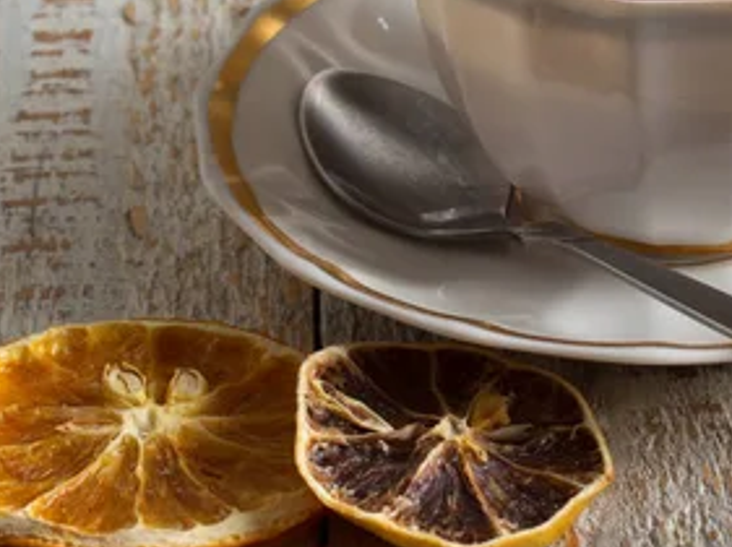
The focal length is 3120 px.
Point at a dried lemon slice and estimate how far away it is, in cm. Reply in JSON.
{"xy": [449, 449], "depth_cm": 46.3}
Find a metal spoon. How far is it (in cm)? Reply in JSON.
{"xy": [475, 207], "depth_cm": 50.8}
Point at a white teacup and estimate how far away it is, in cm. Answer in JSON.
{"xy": [699, 63], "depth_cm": 47.2}
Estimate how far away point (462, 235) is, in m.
0.504
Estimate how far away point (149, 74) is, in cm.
58.9
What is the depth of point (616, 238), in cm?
50.2
